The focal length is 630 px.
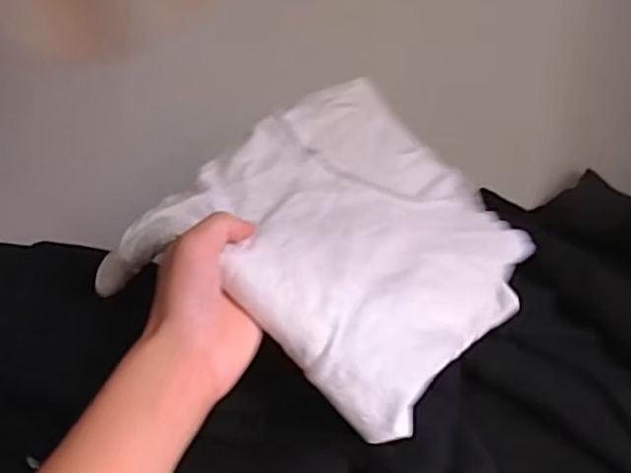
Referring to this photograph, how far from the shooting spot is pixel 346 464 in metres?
0.444

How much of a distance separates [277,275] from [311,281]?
23mm

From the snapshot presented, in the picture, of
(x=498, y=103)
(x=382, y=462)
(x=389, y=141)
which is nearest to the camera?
(x=382, y=462)

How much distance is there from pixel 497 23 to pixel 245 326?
49.3 centimetres

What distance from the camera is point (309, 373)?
39.1cm

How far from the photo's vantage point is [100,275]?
48.9cm

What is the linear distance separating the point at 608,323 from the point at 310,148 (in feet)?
0.974

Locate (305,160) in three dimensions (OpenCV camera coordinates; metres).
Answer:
(-0.008, -0.063, 0.514)

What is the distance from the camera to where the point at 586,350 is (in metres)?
0.517

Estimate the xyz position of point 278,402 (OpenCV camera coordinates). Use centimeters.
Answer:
(-2.7, 12.2, 45.7)

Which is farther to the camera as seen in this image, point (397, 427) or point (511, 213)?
point (511, 213)

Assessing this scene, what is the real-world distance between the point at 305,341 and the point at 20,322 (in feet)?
0.873

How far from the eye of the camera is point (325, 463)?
0.446 metres

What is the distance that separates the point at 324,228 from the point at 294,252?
0.151 ft

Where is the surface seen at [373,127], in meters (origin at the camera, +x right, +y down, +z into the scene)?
(0.049, -0.092, 0.529)

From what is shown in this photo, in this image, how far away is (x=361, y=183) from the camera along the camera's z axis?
1.705 feet

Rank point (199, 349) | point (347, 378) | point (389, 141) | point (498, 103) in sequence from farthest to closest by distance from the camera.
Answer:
1. point (498, 103)
2. point (389, 141)
3. point (347, 378)
4. point (199, 349)

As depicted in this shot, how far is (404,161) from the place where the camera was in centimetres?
53.4

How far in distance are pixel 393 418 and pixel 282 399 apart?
104mm

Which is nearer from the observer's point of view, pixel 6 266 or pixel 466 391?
pixel 466 391

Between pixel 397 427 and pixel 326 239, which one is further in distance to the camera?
pixel 326 239

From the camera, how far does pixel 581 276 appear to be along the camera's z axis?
0.561 metres

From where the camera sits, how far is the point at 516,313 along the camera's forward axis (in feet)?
1.673
